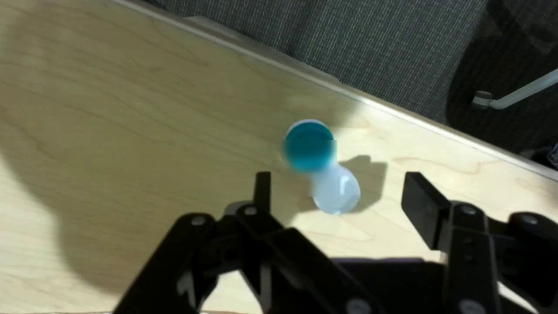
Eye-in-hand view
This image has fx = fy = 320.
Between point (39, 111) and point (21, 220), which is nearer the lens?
Point (39, 111).
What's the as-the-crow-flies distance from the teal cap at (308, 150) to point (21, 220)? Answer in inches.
8.2in.
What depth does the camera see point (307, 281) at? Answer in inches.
3.1in.
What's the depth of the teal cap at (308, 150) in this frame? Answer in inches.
7.3in.
